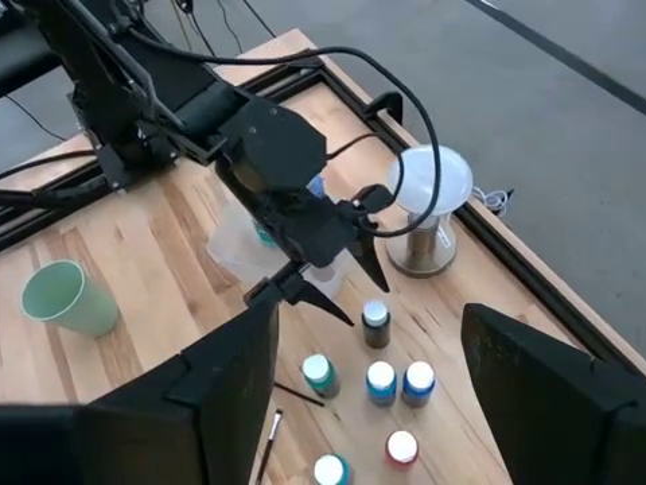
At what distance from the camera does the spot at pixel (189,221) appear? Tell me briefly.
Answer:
The spot at pixel (189,221) lies at roughly 71.3 cm from the camera.
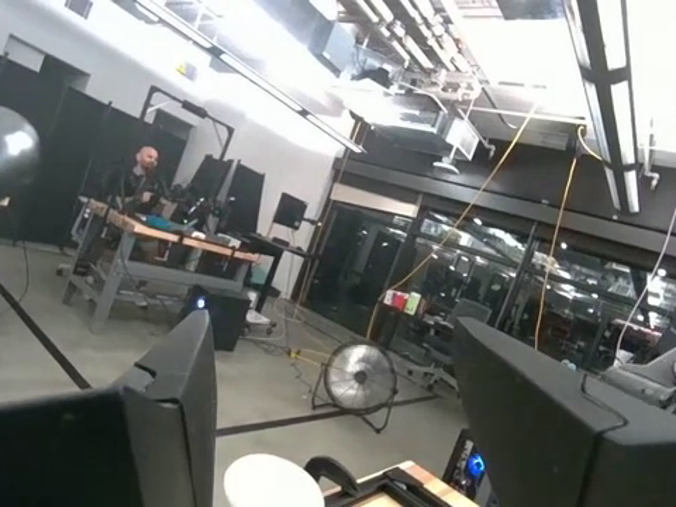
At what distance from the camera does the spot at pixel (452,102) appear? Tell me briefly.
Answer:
The spot at pixel (452,102) lies at roughly 492.6 cm from the camera.
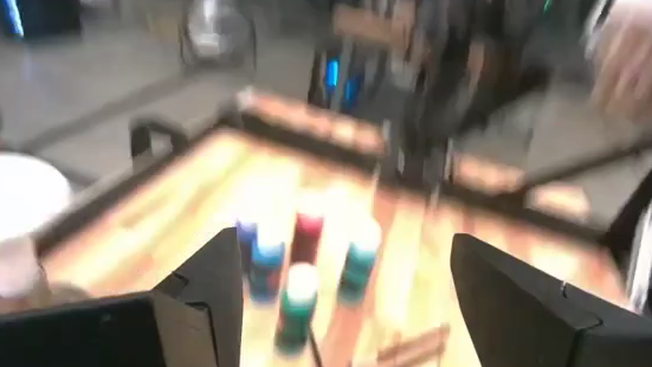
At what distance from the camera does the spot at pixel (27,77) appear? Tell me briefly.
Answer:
The spot at pixel (27,77) lies at roughly 256.5 cm from the camera.
